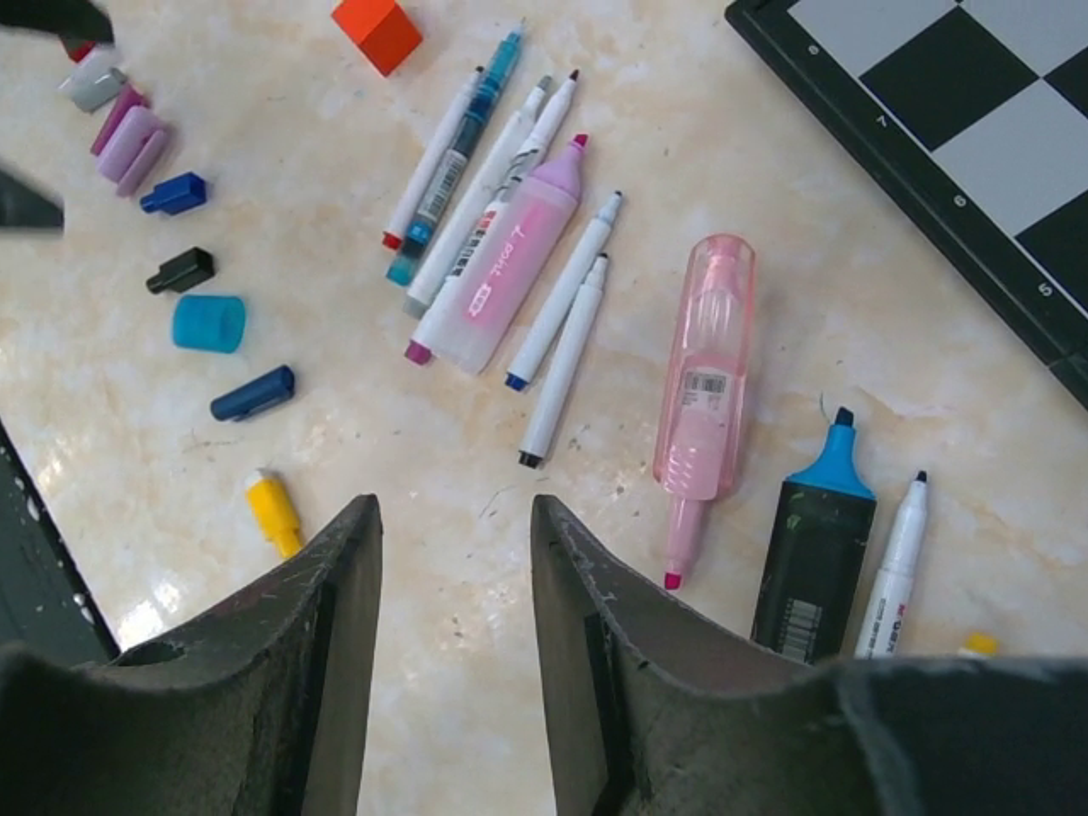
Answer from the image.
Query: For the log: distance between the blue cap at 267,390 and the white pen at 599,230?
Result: 0.155 m
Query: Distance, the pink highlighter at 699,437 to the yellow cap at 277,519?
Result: 0.173 m
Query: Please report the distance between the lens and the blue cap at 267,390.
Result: 0.320 m
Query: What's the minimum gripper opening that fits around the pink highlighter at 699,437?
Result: 0.025 m
